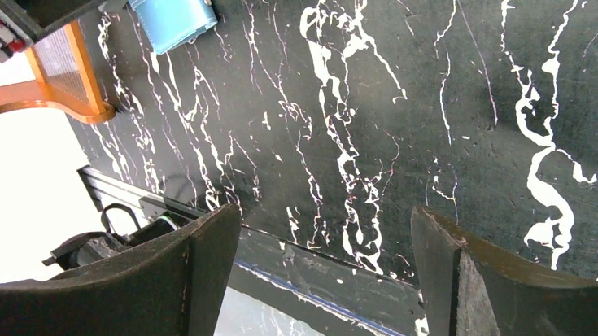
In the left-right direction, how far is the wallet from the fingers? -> Left by 0.127 m
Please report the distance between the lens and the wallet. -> 0.279 m
